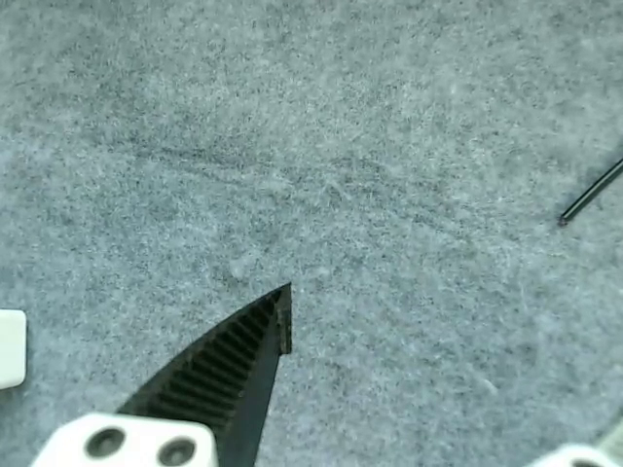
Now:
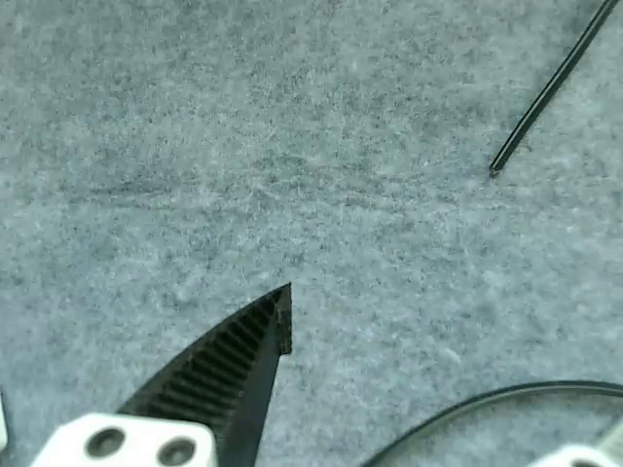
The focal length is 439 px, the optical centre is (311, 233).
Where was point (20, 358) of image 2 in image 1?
[53, 298]
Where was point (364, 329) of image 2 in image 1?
[408, 343]
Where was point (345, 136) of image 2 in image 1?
[427, 155]
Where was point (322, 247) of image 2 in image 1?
[384, 256]
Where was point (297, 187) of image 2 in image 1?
[370, 192]
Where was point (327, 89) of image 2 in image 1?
[419, 105]
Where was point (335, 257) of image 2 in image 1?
[394, 268]
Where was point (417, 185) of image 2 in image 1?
[486, 217]
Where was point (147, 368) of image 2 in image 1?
[183, 334]
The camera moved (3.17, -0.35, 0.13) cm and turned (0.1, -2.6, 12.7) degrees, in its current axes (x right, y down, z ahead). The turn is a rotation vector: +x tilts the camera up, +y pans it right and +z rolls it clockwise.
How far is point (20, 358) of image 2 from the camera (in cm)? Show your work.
Match in image 1: (53, 298)
Lens distortion: small
Without the rotation = (53, 298) rotated by (-0.1, 2.6, -12.7) degrees = (99, 349)
Disparity in x = 99 - 20 = 79 px
Pixels from centre = 99 - 311 = -212 px
Depth = (focal length * move right - pixels from centre * move ahead) / disparity = (439 * 3.17 - (-212) * 0.13) / 79 = (1391.63 - (-27.56)) / 79 = 1419.19 / 79 = 18.0 cm
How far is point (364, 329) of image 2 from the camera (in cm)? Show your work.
Match in image 1: (408, 343)
Lens distortion: small
Without the rotation = (408, 343) rotated by (-0.1, 2.6, -12.7) degrees = (451, 319)
Disparity in x = 451 - 364 = 87 px
Pixels from centre = 451 - 311 = 140 px
Depth = (focal length * move right - pixels from centre * move ahead) / disparity = (439 * 3.17 - 140 * 0.13) / 87 = (1391.63 - 18.2) / 87 = 1373.43 / 87 = 15.8 cm
